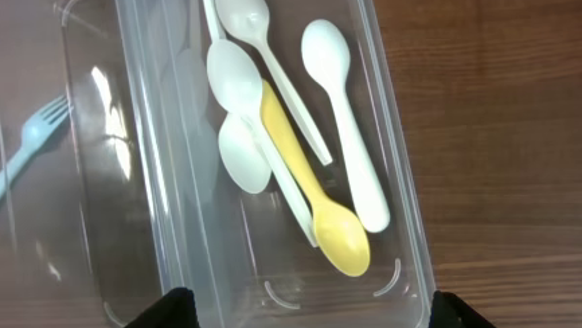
Question: Taking depth into account, what's the distance between point (156,250) and point (98,192)? Reply in plain English.
Answer: approx 2.9 in

Question: what is distance of point (328,137) to the camera
Reply in plain English.
Answer: Maybe 12.6 in.

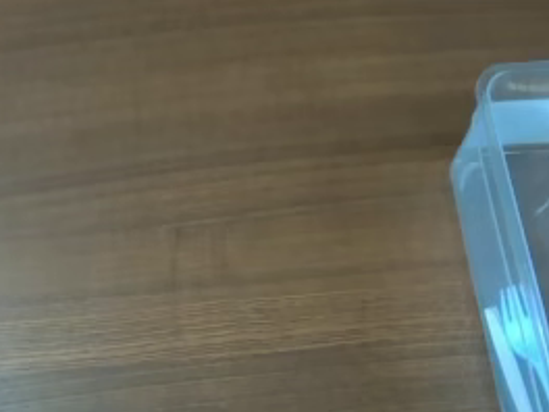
Question: Taking depth into account, what's the distance between point (217,96) and point (175,63)? Reply in plain English.
Answer: approx 1.9 in

Question: what is distance of point (446,117) to the camera
Reply in plain English.
Answer: Maybe 22.3 in.

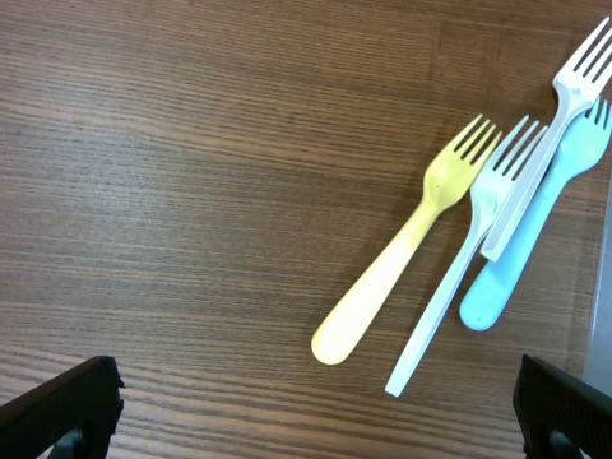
Question: Taking depth into account, what's the distance between point (239,137) and point (123,311)? Reply in plain English.
Answer: approx 4.5 in

Question: what is distance of point (123,311) to the camera
Reply in plain English.
Answer: Maybe 8.8 in.

